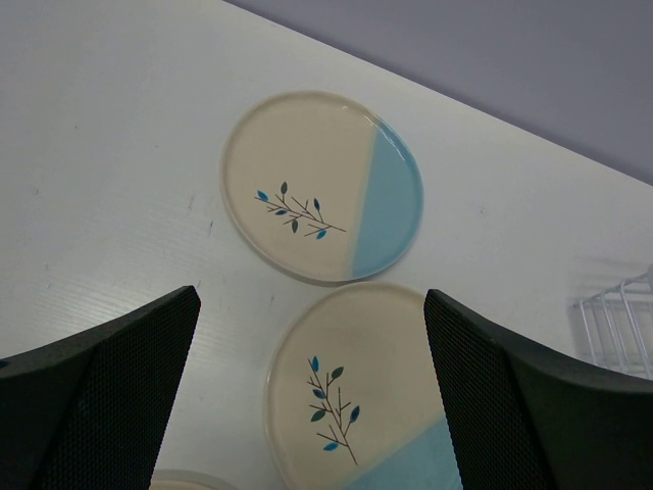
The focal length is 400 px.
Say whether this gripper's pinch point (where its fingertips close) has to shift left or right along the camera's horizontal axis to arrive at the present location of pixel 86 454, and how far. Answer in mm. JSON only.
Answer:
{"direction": "left", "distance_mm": 44}

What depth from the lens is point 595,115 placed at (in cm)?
49.0

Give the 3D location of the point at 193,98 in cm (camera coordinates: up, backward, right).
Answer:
(14.8, -39.6, -13.1)

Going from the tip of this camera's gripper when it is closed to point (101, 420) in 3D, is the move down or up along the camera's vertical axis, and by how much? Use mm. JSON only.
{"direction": "down", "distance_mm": 21}

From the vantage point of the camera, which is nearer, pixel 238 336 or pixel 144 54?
pixel 238 336

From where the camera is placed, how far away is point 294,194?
390mm

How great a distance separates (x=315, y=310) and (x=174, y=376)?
9.24 inches

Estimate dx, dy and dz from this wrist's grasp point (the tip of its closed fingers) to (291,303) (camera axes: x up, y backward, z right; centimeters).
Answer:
(-3.2, -20.6, -2.4)

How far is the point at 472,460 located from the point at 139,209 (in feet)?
1.07

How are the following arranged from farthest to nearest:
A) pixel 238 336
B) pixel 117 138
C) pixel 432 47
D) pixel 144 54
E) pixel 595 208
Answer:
pixel 595 208 > pixel 432 47 > pixel 144 54 > pixel 117 138 > pixel 238 336

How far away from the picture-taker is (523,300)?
1.403ft

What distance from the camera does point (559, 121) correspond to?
50.8 cm

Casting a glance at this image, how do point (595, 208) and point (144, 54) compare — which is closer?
point (144, 54)

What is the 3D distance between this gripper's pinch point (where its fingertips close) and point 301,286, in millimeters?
215

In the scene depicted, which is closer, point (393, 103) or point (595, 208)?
point (393, 103)

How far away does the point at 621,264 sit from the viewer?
48.8cm

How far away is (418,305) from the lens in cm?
38.8

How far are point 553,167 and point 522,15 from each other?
196mm

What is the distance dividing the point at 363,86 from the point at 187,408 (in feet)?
1.24

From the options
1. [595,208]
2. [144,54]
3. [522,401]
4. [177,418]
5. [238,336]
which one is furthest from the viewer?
[595,208]

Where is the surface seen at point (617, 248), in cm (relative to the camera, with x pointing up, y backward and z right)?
(-0.1, -49.6, 36.8)

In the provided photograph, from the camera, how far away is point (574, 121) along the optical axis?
504mm

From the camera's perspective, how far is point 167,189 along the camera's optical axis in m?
0.36

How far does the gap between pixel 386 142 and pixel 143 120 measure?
0.25 meters

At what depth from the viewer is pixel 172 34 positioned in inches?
16.31

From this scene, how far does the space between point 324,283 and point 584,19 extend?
36.5 centimetres

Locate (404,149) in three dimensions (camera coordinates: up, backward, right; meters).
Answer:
(0.108, -0.439, 0.087)
